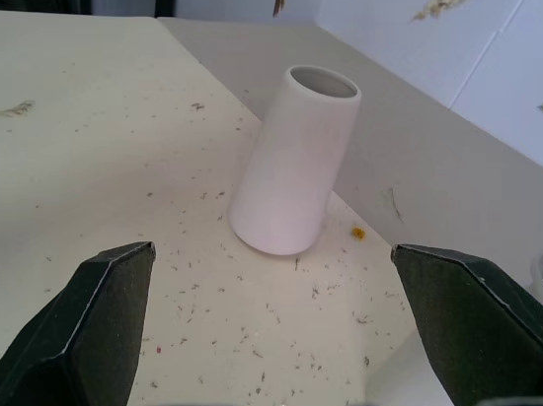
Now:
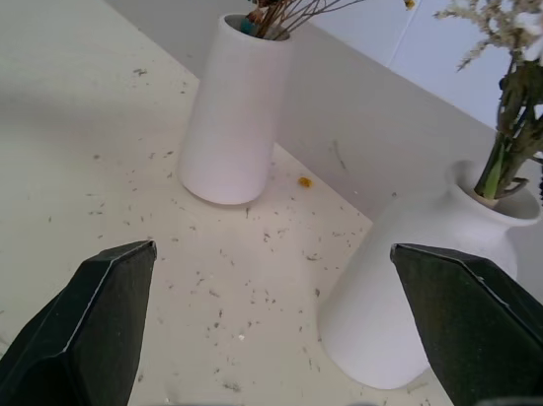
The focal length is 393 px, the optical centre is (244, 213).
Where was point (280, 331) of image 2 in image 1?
[325, 404]
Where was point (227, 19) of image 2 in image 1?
[294, 72]
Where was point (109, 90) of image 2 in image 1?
[166, 124]
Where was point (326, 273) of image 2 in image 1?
[377, 339]
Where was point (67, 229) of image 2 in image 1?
hidden
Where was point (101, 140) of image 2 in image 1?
[155, 177]
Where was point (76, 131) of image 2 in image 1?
[132, 166]
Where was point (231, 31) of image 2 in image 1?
[297, 85]
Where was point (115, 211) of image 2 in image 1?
[163, 254]
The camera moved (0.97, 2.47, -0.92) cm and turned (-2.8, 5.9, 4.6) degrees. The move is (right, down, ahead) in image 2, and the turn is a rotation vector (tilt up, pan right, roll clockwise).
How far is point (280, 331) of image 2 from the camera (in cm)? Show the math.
In image 1: (325, 404)
Lens distortion: small
Without the rotation = (325, 404) rotated by (2.8, -5.9, -4.6) degrees = (296, 373)
Parallax in y = 373 - 331 = 42 px
Pixels from centre = 373 - 213 = 160 px
Depth = (focal length * move down - pixels from centre * move ahead) / parallax = (393 * 2.47 - 160 * (-0.92)) / 42 = (970.71 - (-147.2)) / 42 = 1117.91 / 42 = 26.6 cm
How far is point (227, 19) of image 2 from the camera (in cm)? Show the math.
In image 1: (294, 72)
Lens distortion: small
Without the rotation = (294, 72) rotated by (2.8, -5.9, -4.6) degrees = (242, 49)
Parallax in y = 49 - 19 = 30 px
Pixels from centre = 49 - 213 = -164 px
Depth = (focal length * move down - pixels from centre * move ahead) / parallax = (393 * 2.47 - (-164) * (-0.92)) / 30 = (970.71 - 150.88) / 30 = 819.83 / 30 = 27.3 cm
